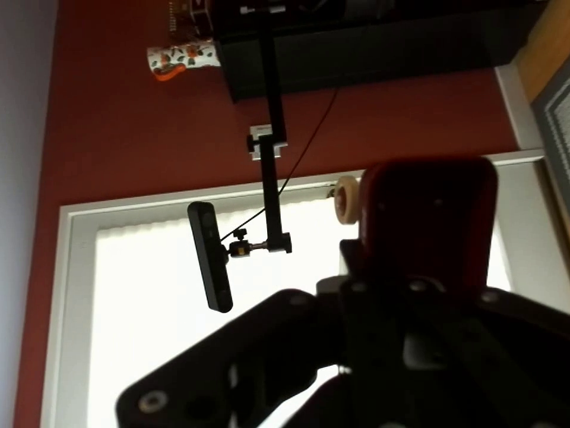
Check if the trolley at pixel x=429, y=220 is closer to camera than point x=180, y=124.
Yes.
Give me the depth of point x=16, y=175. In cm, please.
Approx. 186.3 cm.
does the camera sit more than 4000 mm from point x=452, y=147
No.
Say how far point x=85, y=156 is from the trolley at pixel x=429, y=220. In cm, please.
Approx. 217.2 cm.
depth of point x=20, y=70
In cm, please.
Approx. 195.1 cm.
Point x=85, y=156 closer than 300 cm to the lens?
Yes.
